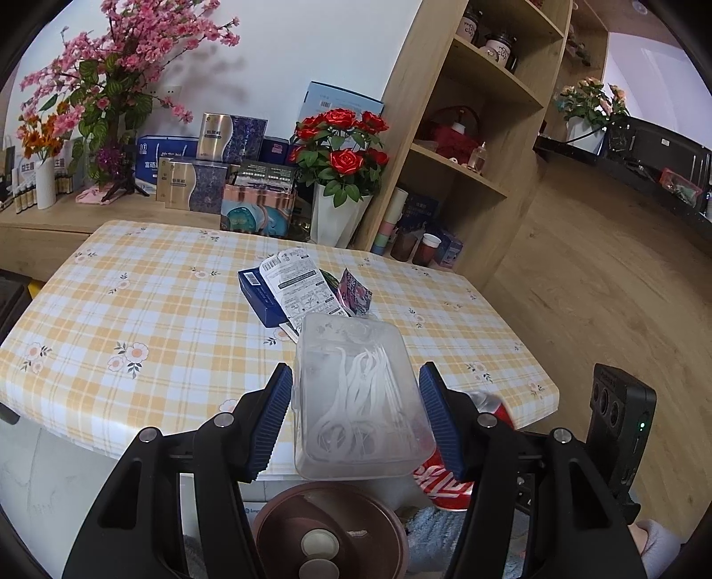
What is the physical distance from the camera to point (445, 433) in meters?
0.08

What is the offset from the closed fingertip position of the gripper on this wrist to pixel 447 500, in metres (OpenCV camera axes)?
(0.070, 0.119, 0.024)

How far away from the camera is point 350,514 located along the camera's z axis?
432 millimetres

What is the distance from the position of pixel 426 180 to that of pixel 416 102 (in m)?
0.48

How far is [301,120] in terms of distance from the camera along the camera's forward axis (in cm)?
78.6

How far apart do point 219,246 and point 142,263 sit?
198 mm

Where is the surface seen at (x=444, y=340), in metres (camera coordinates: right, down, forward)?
(0.198, 0.096, 0.573)

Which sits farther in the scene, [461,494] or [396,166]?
[396,166]

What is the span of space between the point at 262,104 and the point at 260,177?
33.3cm

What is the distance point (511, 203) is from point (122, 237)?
1.17 m

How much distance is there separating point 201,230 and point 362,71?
2.618ft

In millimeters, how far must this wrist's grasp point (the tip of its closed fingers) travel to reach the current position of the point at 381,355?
16

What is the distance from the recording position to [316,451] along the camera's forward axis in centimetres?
9.4

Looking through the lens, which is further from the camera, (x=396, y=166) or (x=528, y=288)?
(x=528, y=288)

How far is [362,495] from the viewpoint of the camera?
384mm

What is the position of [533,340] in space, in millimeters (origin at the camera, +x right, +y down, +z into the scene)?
(596, 147, 764)

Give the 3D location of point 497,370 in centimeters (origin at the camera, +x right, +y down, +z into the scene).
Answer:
(32.4, 16.7, 54.3)

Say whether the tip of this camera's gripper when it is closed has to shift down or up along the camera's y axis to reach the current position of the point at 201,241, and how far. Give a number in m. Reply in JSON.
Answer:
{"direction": "up", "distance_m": 0.167}

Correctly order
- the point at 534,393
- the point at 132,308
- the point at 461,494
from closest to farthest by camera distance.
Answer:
the point at 461,494
the point at 132,308
the point at 534,393

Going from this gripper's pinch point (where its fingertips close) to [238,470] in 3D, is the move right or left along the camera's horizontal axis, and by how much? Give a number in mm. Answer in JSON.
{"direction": "left", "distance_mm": 30}

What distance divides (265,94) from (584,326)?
4.249ft

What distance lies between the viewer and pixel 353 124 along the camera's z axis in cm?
57.5

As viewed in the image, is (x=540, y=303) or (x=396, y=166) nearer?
(x=396, y=166)

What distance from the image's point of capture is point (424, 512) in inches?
16.31

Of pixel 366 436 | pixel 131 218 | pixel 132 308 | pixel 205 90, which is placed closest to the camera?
pixel 366 436

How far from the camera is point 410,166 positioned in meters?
1.00

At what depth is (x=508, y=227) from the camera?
0.86 metres
